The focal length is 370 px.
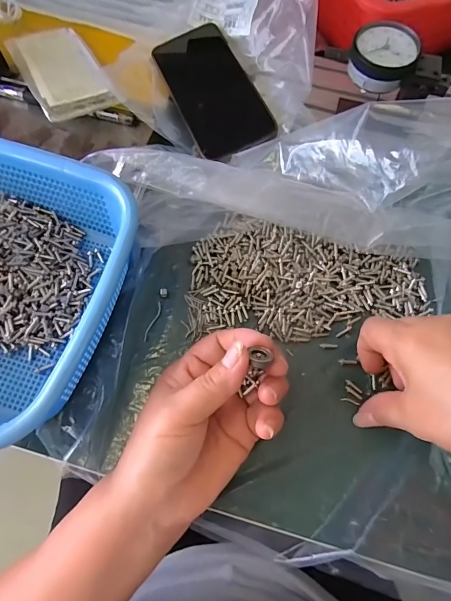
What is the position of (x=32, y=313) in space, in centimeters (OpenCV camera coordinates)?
(-15.5, 1.0, 29.8)

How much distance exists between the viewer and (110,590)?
238 millimetres

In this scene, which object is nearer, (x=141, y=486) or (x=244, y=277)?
(x=141, y=486)

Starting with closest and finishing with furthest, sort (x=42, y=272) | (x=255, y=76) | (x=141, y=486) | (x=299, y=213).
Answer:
(x=141, y=486) < (x=42, y=272) < (x=299, y=213) < (x=255, y=76)

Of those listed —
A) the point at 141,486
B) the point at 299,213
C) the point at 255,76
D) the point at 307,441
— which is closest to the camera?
the point at 141,486

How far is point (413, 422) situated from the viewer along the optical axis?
22.4cm

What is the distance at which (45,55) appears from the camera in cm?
37.8

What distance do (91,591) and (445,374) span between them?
25.3cm

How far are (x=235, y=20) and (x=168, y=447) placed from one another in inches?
16.30

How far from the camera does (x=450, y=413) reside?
20.1cm

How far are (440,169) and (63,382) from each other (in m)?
0.338

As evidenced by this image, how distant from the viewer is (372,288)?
0.322m

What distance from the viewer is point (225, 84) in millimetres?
366

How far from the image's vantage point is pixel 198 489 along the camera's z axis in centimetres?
23.3

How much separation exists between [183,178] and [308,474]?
24.0 cm

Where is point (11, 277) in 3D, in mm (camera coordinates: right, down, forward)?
(-171, -19, 298)

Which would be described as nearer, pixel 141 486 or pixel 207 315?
pixel 141 486

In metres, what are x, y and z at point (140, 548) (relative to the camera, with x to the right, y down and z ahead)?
(-0.053, 0.156, 0.234)

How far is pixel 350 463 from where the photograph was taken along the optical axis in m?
0.266

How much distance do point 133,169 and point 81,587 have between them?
0.951ft

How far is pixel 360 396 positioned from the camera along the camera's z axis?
286 millimetres

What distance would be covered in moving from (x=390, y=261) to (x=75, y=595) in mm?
342

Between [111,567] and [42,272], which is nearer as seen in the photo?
[111,567]
